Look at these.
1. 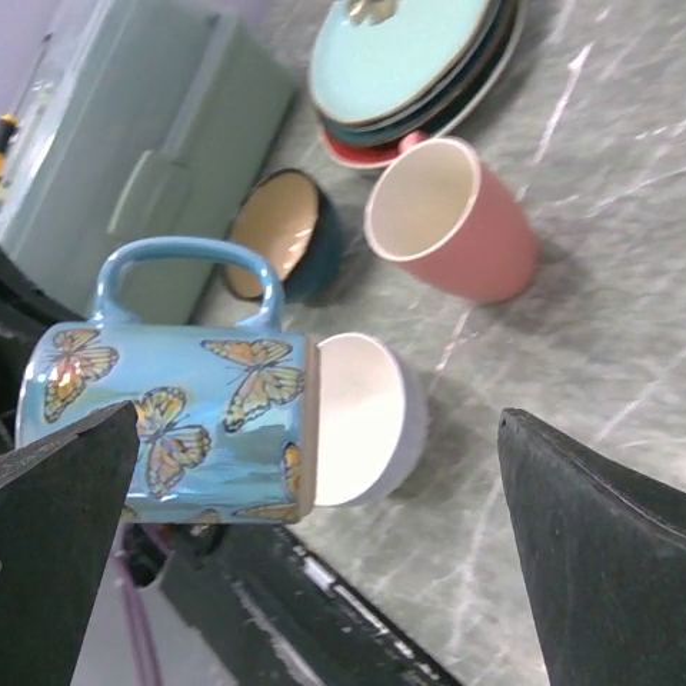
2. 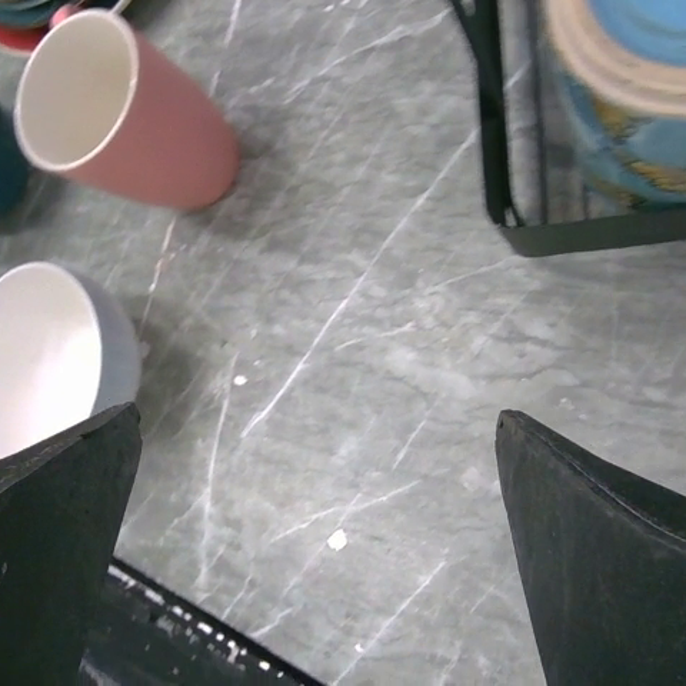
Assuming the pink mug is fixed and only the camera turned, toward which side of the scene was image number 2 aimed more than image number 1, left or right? right
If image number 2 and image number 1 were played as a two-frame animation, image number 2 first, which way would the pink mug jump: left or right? right
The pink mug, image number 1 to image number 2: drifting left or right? left
